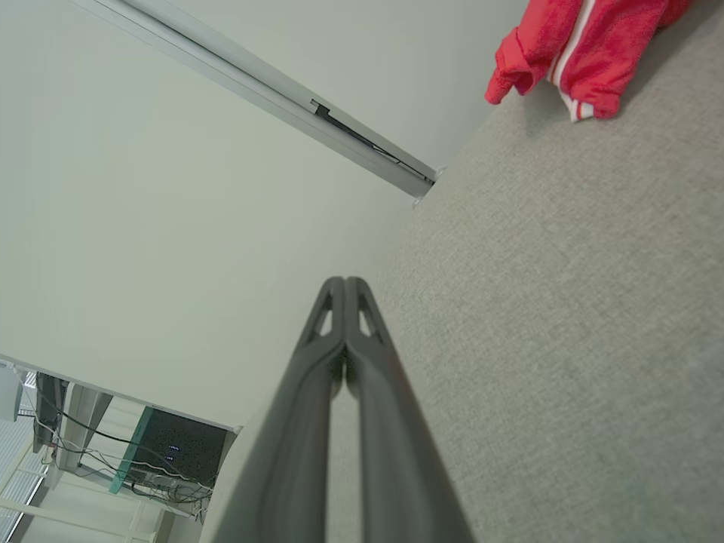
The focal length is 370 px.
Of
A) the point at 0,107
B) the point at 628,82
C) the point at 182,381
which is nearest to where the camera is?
the point at 628,82

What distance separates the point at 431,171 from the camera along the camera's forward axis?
69.1 cm

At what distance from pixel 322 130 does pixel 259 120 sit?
0.358 ft

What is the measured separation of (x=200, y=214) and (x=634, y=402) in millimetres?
751

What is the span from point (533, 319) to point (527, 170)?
4.59 inches

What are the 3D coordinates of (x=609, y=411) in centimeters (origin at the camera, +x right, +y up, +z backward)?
(10.0, -5.7, -15.0)

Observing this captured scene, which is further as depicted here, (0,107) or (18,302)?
(18,302)

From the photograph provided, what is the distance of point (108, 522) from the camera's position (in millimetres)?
2311

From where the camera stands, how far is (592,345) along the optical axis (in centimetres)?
16.7

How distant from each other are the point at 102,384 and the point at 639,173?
1318 mm

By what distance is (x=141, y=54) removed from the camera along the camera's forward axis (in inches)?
21.99

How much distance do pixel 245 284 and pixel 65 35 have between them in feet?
1.778

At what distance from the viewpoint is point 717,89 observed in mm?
166

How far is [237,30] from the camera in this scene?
543mm

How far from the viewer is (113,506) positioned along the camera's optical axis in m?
2.336

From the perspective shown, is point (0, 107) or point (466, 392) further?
point (0, 107)

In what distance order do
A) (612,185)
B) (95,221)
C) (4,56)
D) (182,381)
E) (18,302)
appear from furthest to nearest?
(182,381), (18,302), (95,221), (4,56), (612,185)

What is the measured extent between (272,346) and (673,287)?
3.031 feet

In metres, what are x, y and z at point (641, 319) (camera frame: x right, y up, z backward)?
(0.116, -0.020, -0.154)

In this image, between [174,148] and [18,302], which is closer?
[174,148]

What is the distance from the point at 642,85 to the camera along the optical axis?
0.206 m

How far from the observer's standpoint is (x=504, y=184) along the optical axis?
27.7 centimetres

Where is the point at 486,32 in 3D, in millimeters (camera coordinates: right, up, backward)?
(190, 366, -555)
